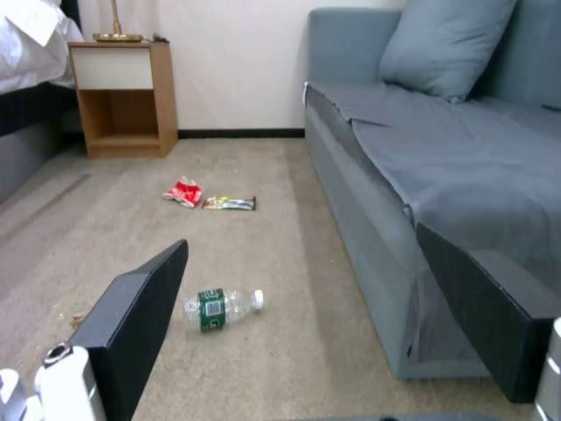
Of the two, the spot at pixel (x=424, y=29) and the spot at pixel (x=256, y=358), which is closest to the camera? The spot at pixel (x=256, y=358).
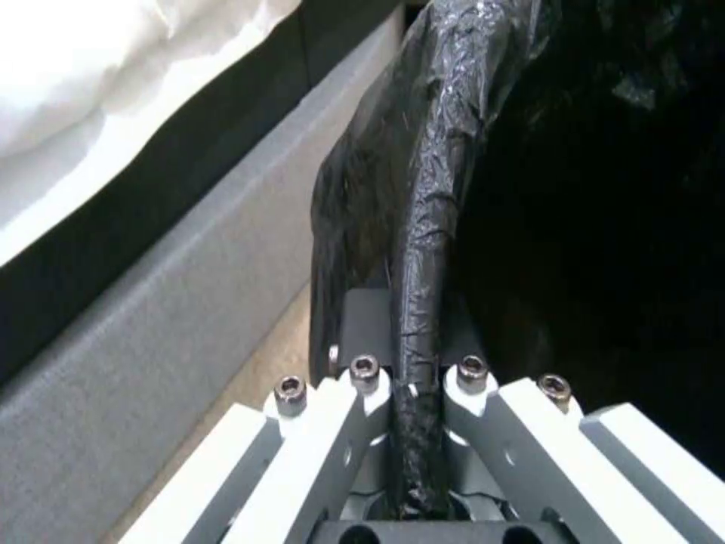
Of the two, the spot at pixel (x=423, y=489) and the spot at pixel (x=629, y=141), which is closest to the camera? The spot at pixel (x=423, y=489).
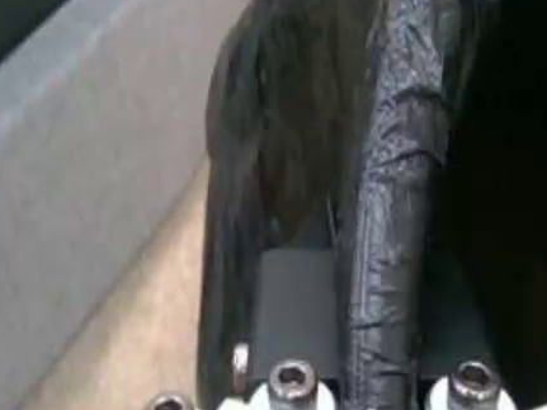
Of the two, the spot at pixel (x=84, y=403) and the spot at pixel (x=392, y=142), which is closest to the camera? The spot at pixel (x=392, y=142).
